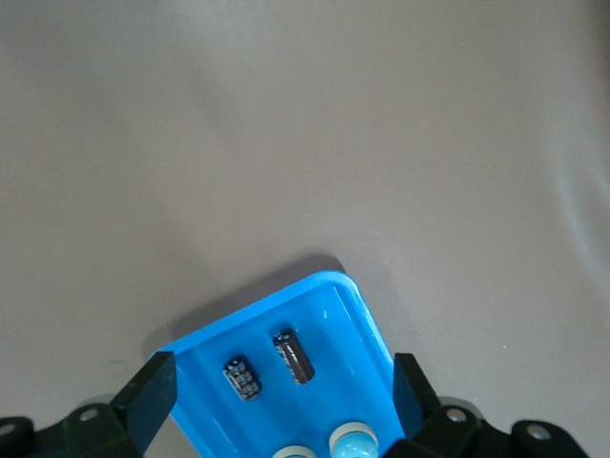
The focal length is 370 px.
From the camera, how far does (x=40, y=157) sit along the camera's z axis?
37.8 cm

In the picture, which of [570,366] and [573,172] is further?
[570,366]

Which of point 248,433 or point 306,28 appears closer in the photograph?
point 306,28

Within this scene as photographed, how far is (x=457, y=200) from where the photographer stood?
432 mm

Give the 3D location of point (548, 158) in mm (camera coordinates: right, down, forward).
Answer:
(282, -87, 429)

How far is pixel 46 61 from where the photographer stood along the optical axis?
357mm

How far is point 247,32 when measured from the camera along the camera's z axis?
0.367 meters

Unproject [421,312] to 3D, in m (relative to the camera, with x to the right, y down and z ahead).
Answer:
(0.143, 0.100, 0.465)

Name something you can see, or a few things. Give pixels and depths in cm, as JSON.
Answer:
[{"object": "tray", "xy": [368, 321], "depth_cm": 42.5}, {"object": "capacitor", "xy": [294, 355], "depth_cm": 42.8}]

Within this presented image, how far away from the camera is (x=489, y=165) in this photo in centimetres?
42.4

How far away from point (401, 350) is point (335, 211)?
0.205 m

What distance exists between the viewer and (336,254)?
43.5 centimetres

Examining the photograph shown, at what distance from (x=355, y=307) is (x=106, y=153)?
0.316 m

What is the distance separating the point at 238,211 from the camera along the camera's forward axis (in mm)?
411

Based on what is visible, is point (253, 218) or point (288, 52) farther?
point (253, 218)

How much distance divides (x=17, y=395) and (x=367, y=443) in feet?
1.411

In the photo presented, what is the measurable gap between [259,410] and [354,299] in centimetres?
20.2

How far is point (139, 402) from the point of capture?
11.9cm
